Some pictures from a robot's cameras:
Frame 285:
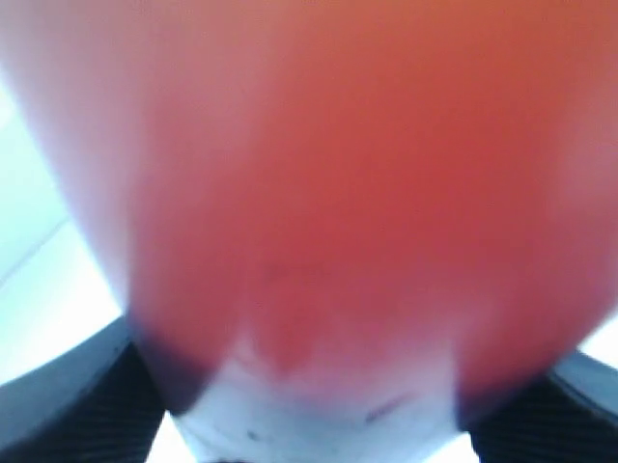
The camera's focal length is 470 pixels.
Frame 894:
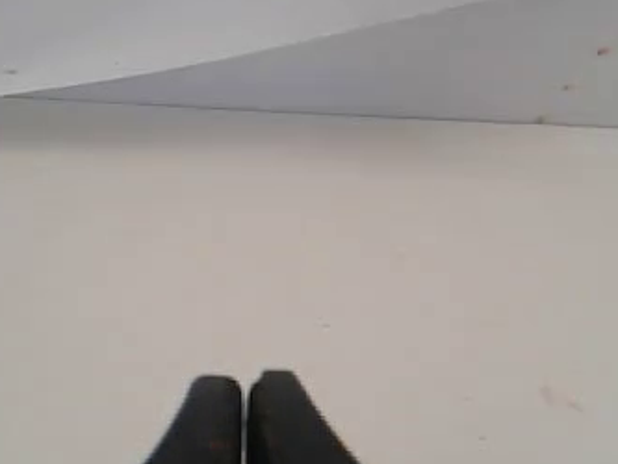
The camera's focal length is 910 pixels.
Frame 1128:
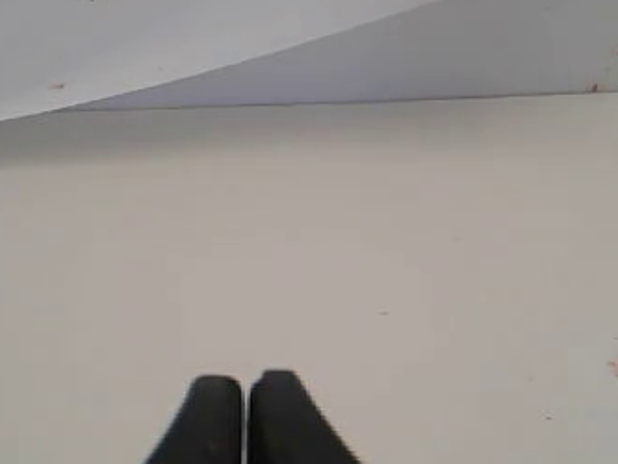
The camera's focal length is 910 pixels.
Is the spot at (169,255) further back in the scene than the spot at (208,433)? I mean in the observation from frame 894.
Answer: yes
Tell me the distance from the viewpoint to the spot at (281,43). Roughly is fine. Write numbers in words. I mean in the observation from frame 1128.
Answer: sixty centimetres
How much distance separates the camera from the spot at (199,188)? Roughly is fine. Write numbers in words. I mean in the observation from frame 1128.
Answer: fifty-seven centimetres
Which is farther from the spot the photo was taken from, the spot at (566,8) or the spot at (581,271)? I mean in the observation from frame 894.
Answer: the spot at (566,8)
